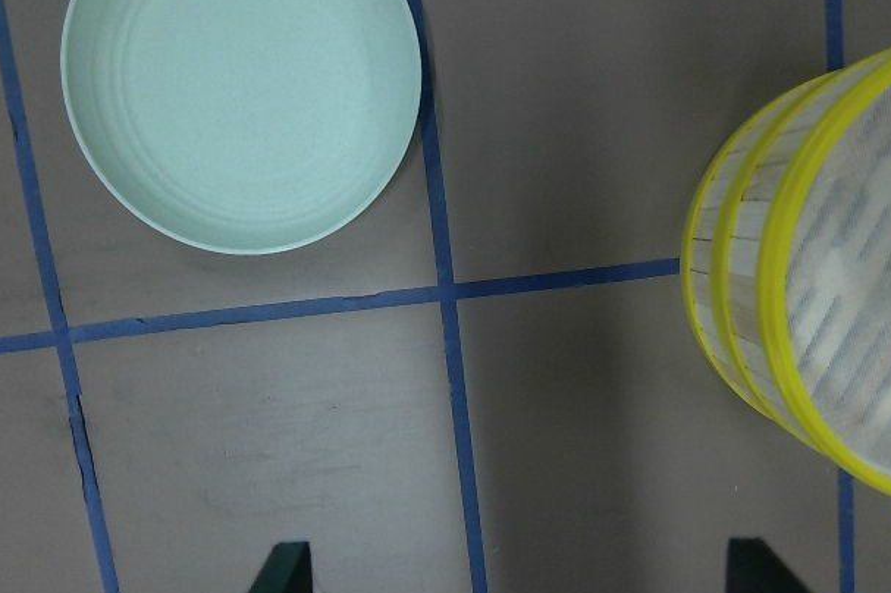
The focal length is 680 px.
**Left or right: which way must the jaws travel to line up with the pale green plate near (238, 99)?**
Left.

**find the forward offset of the pale green plate from the fingertips along the gripper's axis**
About 10.1 inches.

